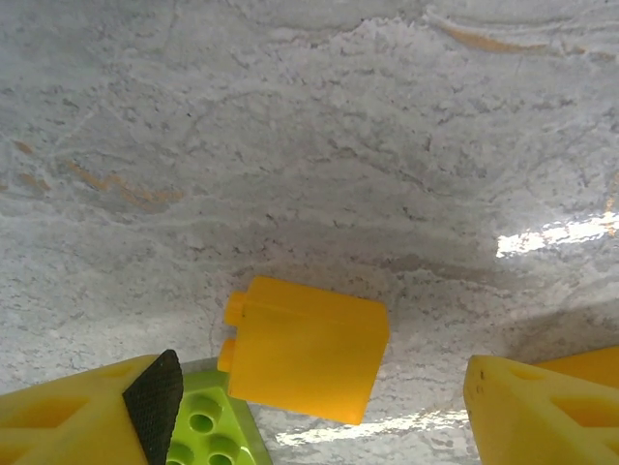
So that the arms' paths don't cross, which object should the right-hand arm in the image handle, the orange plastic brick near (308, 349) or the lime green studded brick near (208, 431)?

the orange plastic brick

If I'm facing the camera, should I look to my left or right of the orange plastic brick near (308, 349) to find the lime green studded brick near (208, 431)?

right

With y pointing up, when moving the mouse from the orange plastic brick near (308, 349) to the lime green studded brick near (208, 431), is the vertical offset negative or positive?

negative

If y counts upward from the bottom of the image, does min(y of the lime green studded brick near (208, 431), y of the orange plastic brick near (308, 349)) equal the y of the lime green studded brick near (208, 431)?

yes

